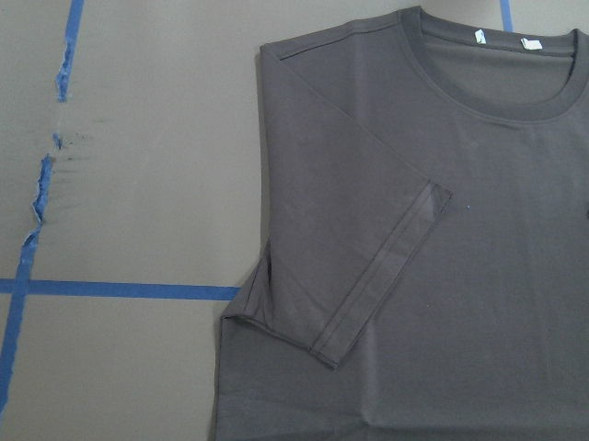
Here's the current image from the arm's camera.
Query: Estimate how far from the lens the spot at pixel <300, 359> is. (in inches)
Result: 12.0 inches
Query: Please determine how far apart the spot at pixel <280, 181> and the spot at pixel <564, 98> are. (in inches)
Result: 11.4 inches
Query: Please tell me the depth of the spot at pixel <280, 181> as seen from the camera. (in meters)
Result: 0.342 meters
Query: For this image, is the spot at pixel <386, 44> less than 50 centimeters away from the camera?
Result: yes
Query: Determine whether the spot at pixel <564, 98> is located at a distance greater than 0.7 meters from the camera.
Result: no
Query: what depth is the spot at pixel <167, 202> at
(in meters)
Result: 0.324 meters
